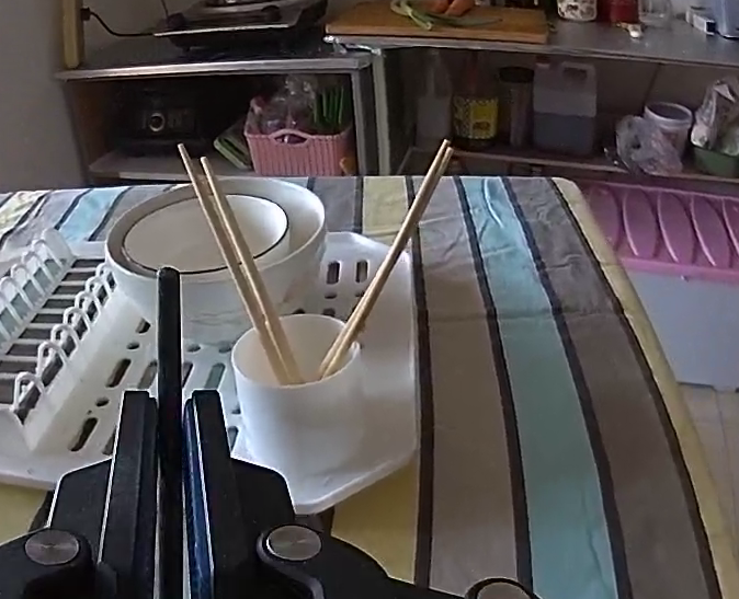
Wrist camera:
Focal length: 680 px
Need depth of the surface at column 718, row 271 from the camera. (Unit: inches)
~49.3 in
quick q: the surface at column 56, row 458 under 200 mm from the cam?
nope
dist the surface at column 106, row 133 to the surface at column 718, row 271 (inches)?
~57.4 in
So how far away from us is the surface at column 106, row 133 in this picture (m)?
~1.559 m
